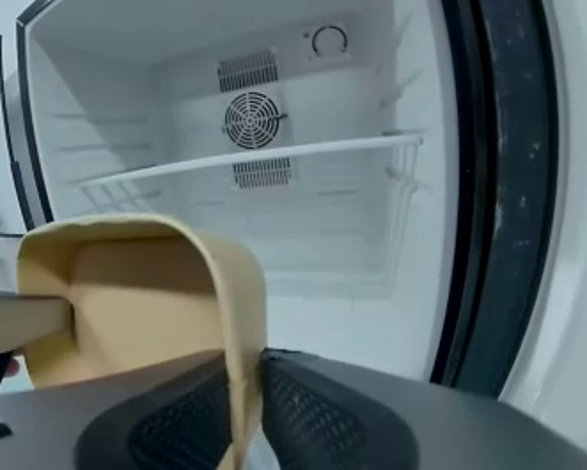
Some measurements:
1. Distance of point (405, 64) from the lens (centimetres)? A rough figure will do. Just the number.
19
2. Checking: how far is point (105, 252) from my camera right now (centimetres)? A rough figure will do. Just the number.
14
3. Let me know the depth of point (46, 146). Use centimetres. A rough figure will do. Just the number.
21
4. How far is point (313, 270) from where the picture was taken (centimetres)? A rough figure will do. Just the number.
43
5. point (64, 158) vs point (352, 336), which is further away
point (352, 336)
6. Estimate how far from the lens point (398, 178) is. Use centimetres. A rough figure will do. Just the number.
27
